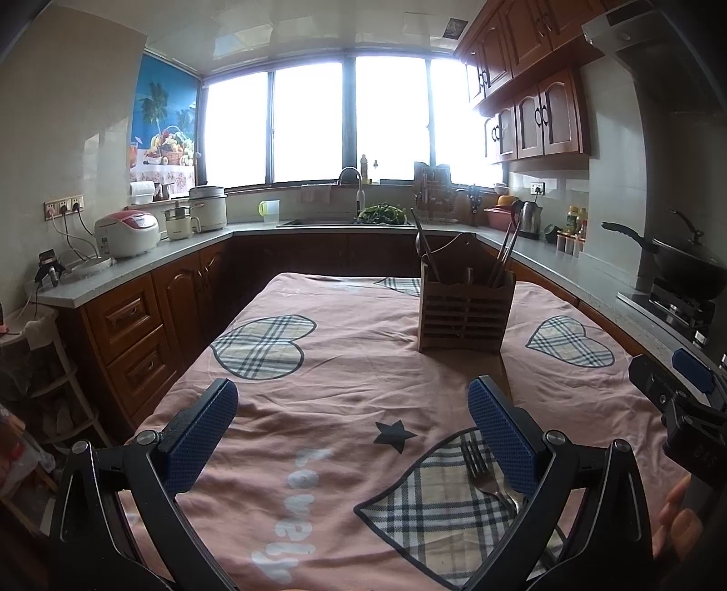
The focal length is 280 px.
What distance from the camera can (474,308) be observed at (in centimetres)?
39.9

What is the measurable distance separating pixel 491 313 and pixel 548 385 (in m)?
0.147

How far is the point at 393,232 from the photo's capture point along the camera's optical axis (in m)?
1.465

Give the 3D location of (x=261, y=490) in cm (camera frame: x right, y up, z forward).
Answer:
(-8.1, -17.6, 20.4)

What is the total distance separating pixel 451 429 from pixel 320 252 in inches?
53.25

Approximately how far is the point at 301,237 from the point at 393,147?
120.2cm

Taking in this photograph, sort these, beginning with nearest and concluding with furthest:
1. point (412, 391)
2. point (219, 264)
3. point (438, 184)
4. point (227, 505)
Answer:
point (227, 505)
point (412, 391)
point (219, 264)
point (438, 184)

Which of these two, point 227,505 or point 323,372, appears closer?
point 227,505

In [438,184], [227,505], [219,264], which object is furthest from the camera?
[438,184]

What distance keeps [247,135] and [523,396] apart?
261.5cm

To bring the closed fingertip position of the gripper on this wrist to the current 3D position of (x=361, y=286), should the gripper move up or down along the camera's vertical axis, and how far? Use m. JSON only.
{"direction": "up", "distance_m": 0.066}

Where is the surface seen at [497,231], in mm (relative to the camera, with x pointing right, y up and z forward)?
(930, 427, 1567)

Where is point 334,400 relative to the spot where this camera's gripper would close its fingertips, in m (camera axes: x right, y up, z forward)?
(-0.019, -0.089, 0.197)

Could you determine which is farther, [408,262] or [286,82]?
[286,82]

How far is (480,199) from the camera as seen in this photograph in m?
1.749

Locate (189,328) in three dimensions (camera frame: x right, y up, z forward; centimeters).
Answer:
(-75.7, -13.8, 116.9)

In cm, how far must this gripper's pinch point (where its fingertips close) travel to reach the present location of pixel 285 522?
16.6

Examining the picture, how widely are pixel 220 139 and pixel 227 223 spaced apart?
881mm

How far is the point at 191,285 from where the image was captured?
118.6 cm

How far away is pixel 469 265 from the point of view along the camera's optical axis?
1.429 feet

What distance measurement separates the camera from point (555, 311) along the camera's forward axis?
1.759 ft

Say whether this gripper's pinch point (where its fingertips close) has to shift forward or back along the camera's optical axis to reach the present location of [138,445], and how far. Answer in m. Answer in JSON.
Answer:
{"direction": "back", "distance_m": 0.075}

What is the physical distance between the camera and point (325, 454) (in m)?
0.250

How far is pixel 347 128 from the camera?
200.2 centimetres

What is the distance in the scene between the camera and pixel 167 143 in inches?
62.93

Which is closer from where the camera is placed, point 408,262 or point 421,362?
point 421,362

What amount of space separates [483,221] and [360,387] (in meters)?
1.891
